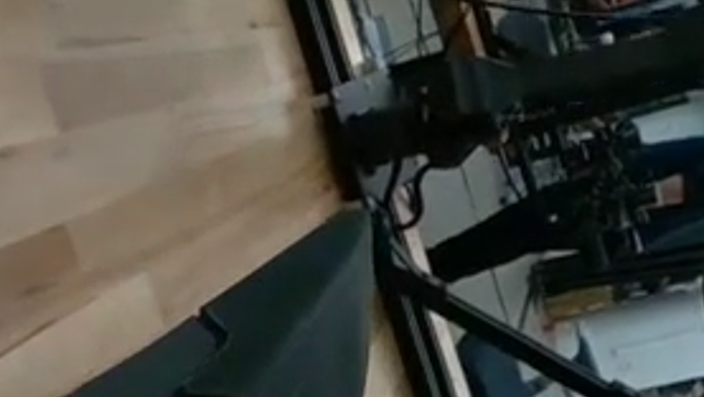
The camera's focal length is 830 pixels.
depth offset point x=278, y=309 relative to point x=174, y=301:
-45.7 cm
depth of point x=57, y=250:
45.2 cm
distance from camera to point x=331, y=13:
89.8 cm
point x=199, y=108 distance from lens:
62.2 cm
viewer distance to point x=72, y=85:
49.2 cm
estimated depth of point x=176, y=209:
56.3 cm
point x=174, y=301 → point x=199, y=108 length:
15.5 cm
